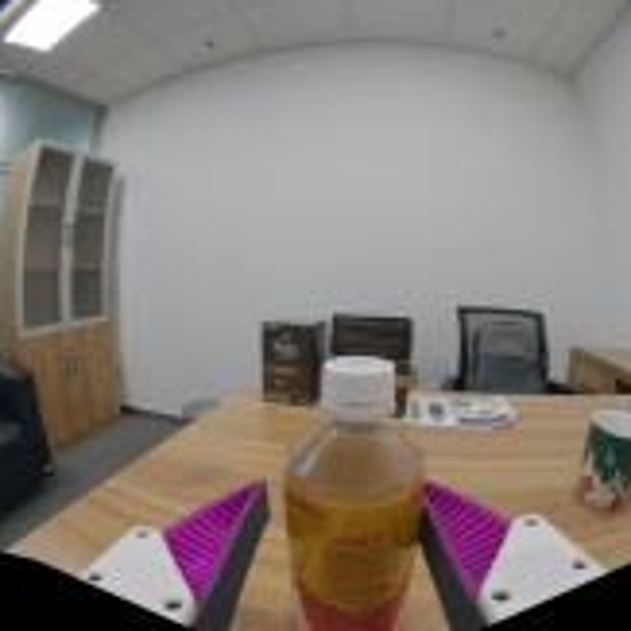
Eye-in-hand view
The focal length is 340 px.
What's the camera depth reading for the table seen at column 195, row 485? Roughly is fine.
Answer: 1 foot
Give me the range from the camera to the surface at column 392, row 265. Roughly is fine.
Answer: 5 feet
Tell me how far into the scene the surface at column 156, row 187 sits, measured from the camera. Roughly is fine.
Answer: 6 feet
